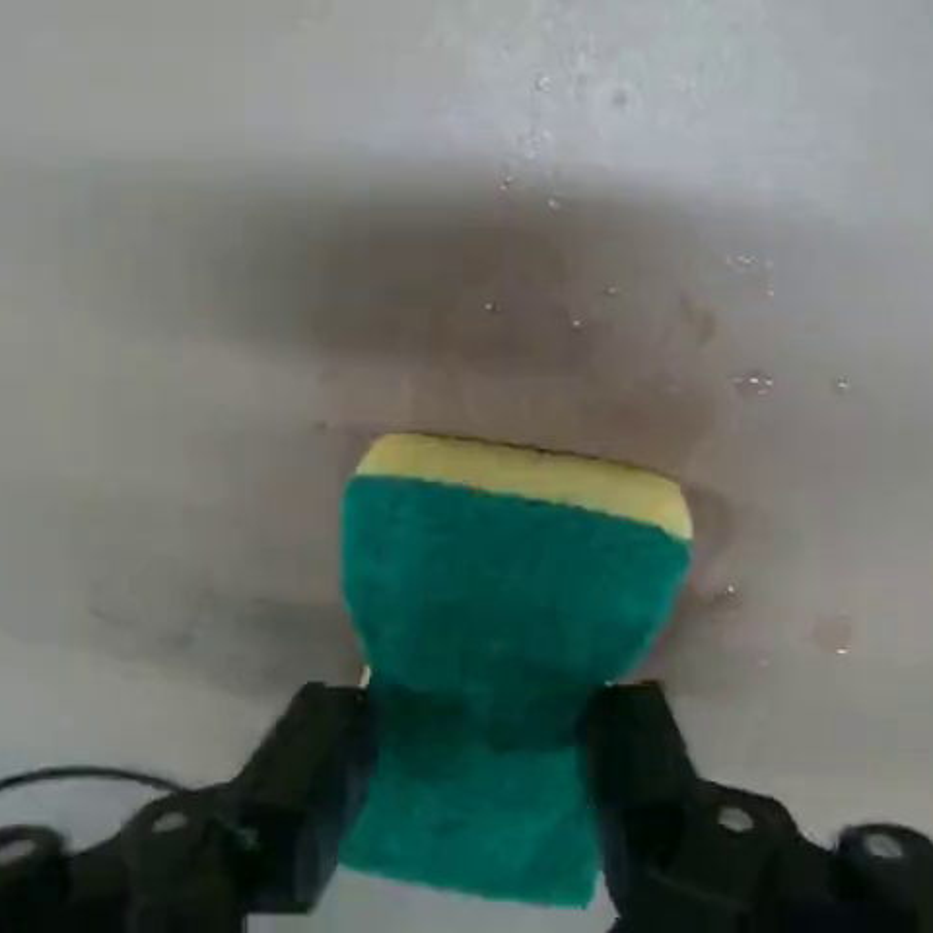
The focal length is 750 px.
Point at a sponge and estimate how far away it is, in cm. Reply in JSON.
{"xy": [514, 574], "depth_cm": 14.0}
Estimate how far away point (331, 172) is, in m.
0.146
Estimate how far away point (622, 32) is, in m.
0.136
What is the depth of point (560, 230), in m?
0.149
